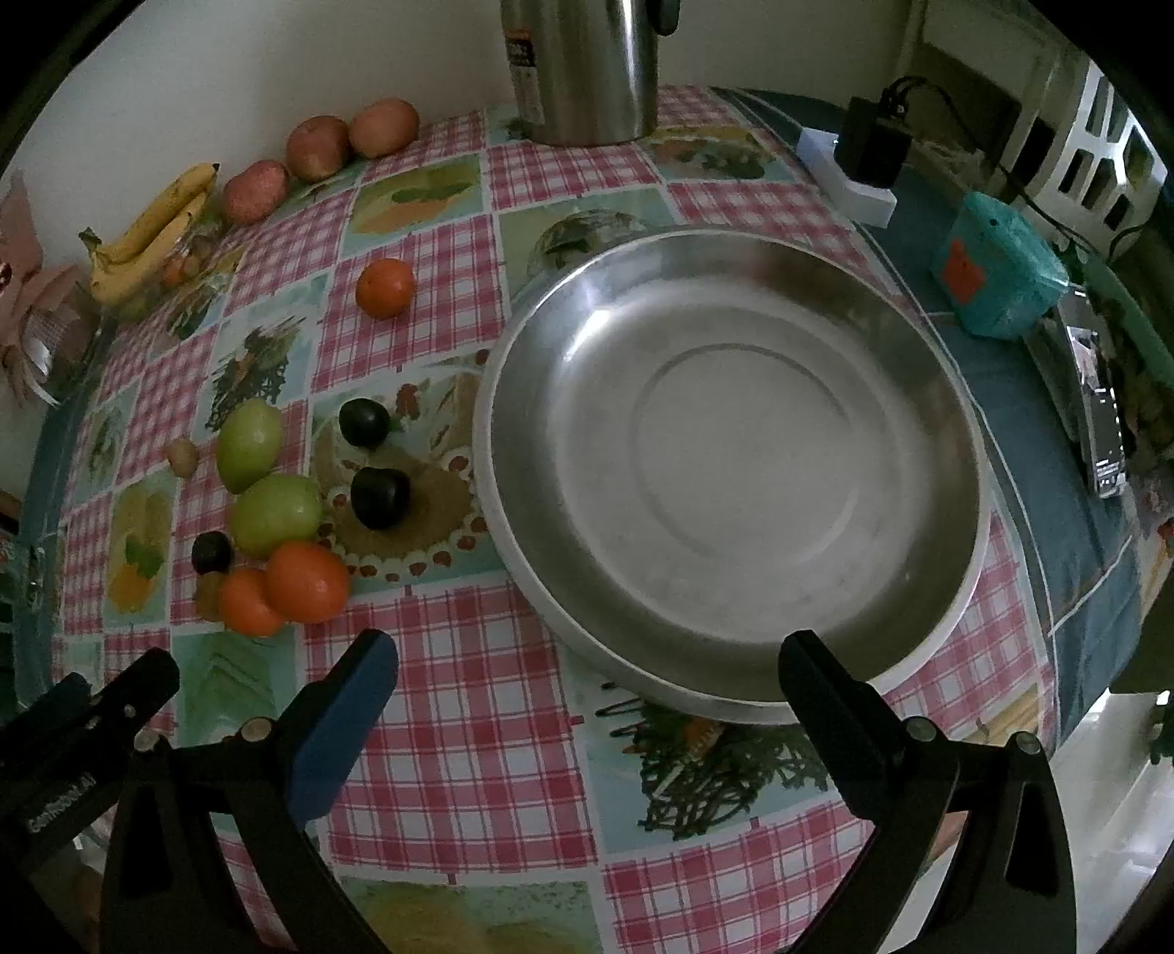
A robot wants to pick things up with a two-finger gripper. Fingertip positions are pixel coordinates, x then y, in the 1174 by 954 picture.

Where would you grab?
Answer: [[349, 502], [429, 506]]

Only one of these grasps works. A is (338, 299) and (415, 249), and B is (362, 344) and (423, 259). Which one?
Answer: B

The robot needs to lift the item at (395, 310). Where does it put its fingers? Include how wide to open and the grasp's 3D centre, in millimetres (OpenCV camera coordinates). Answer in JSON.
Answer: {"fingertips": [[349, 327], [434, 274]], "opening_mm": 60, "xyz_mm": [-116, -122, 231]}

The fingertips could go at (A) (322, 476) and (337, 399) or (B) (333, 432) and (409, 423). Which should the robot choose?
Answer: B

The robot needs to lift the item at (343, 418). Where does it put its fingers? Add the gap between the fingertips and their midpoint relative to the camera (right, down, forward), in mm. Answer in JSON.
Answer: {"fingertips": [[340, 464], [401, 396]], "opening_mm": 47, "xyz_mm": [-107, -37, 205]}

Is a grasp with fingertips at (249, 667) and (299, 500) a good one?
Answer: No

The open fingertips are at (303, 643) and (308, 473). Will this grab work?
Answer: Yes

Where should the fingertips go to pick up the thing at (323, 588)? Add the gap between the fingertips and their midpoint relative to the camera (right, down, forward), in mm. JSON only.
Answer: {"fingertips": [[271, 650], [317, 476]], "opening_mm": 90, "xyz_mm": [-142, 28, 183]}

